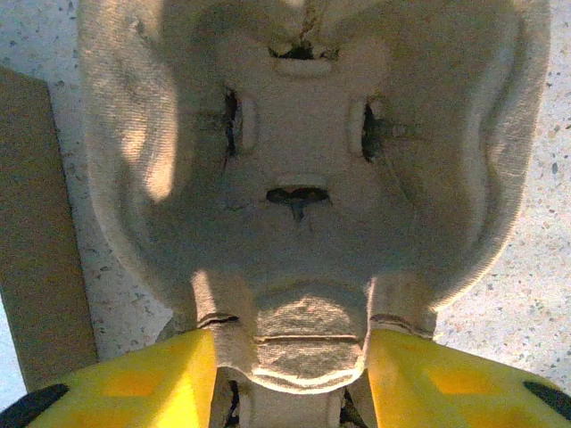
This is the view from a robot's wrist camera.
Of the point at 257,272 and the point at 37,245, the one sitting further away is the point at 37,245.
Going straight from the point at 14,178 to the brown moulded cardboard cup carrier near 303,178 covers 0.102 m.
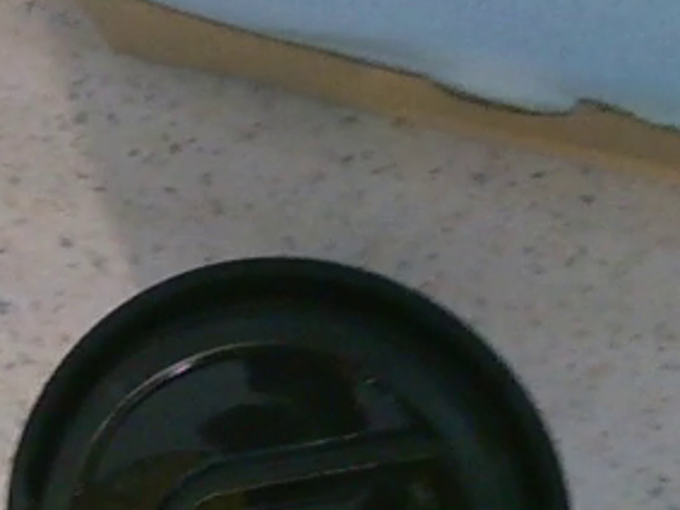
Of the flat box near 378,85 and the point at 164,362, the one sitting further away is the flat box near 378,85.
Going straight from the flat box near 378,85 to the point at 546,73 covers 0.037 m.
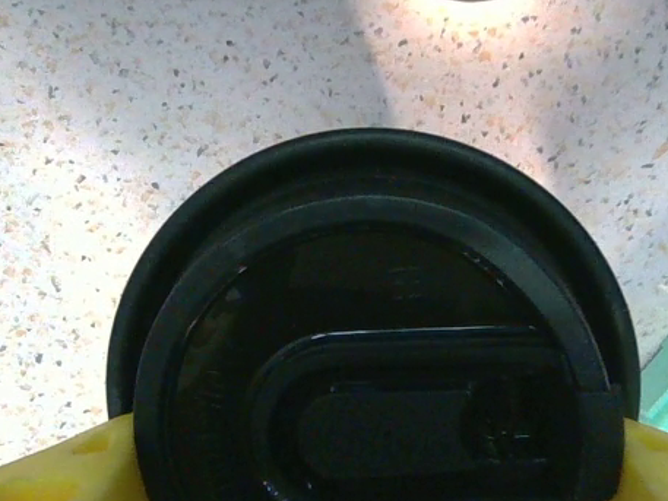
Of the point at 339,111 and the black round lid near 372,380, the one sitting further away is the point at 339,111.
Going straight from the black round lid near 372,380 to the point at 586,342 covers 0.031 m.
